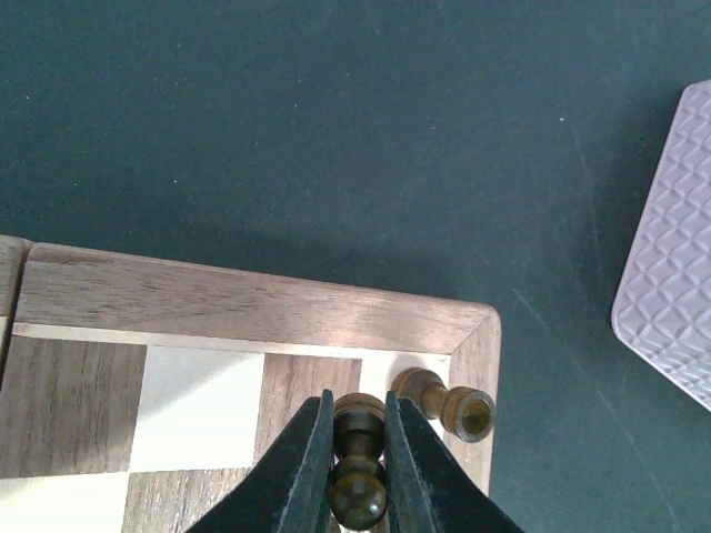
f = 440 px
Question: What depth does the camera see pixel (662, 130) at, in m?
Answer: 0.248

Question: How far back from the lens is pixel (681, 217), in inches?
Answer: 8.5

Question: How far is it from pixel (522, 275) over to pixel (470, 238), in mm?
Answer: 33

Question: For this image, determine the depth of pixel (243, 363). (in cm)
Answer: 11.7

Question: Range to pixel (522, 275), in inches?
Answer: 7.7

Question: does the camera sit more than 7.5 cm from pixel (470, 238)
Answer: yes

